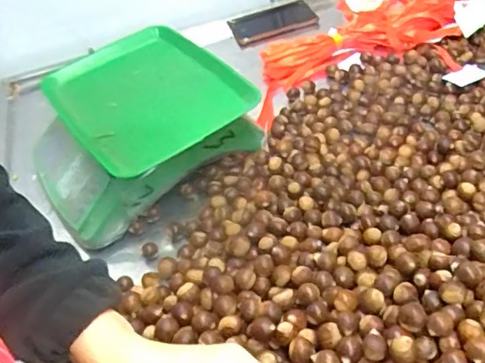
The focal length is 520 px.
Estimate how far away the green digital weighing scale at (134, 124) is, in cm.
75.8
